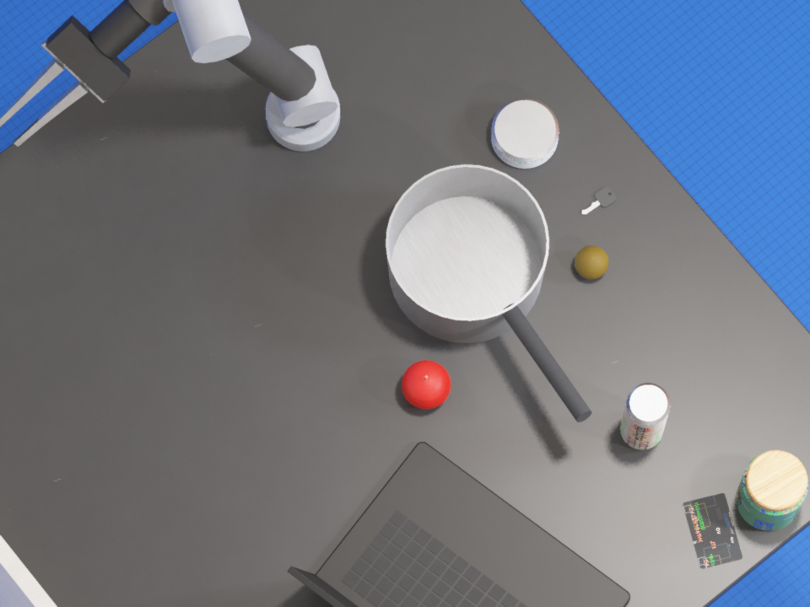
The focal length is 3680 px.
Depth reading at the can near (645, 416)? About 442 centimetres
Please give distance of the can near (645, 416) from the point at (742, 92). About 134 centimetres
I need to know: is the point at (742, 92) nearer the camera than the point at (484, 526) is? No
